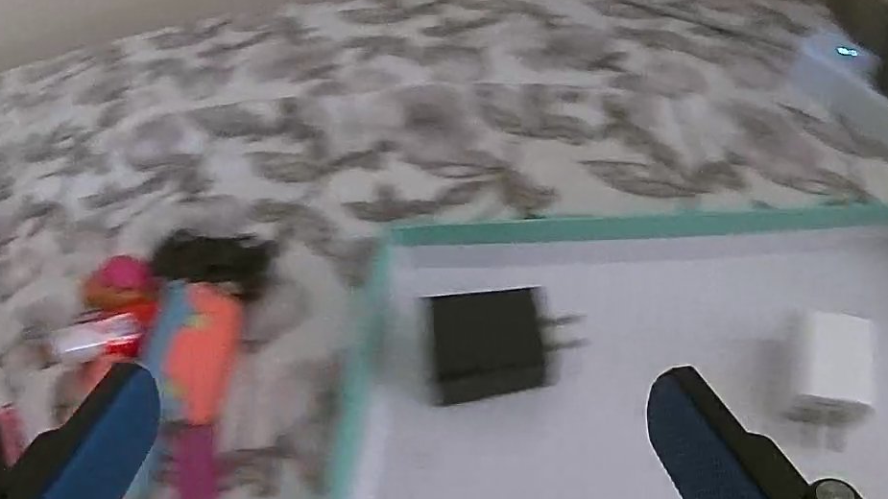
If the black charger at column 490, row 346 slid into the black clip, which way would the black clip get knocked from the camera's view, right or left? left
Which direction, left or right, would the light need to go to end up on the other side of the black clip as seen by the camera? left
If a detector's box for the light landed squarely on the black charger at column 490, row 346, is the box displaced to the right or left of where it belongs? left
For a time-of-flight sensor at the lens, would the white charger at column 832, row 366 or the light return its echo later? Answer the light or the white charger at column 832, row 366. the light
